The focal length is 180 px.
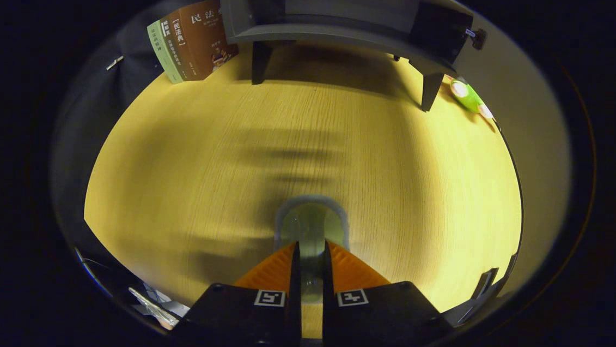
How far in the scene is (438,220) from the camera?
7.35 inches

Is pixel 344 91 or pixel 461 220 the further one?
pixel 344 91

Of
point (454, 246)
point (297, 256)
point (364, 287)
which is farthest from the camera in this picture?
point (454, 246)

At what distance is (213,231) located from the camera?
181mm

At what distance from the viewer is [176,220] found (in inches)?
7.21

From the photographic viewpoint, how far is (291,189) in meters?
0.20

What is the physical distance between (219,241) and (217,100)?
0.26 meters

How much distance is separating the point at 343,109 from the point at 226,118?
0.603ft

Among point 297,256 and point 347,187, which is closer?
point 297,256

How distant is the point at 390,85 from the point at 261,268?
383mm

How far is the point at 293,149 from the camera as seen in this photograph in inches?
8.90

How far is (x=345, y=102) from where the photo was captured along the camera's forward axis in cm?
26.2

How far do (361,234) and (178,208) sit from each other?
234 millimetres

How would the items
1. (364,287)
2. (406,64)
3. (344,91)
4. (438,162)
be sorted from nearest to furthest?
(364,287) → (438,162) → (344,91) → (406,64)

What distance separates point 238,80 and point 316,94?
0.17 meters

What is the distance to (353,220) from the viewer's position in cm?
19.0

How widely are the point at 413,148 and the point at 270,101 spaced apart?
0.24m

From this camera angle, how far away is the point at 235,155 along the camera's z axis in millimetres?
221

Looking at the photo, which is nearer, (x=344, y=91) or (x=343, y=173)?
(x=343, y=173)

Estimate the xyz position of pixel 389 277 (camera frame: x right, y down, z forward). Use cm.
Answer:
(9.6, 14.2, 16.1)

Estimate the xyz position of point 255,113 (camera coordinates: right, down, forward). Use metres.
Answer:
(-0.080, -0.103, 0.249)

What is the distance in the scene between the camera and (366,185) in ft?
0.68

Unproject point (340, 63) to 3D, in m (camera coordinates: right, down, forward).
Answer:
(0.068, -0.273, 0.311)
